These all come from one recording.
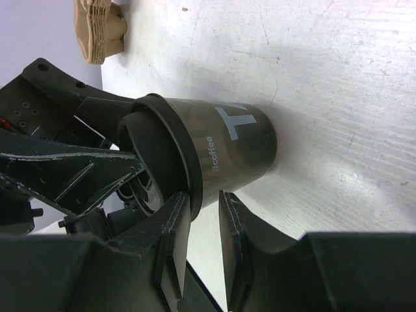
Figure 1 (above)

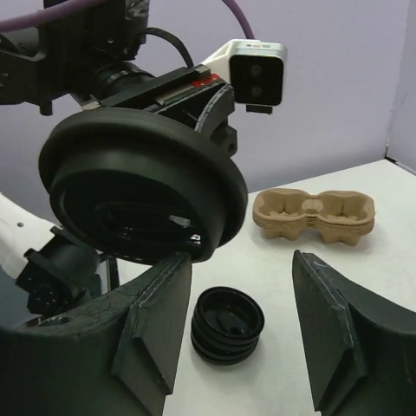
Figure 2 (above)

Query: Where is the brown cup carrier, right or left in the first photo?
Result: left
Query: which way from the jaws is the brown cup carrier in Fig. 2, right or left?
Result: right
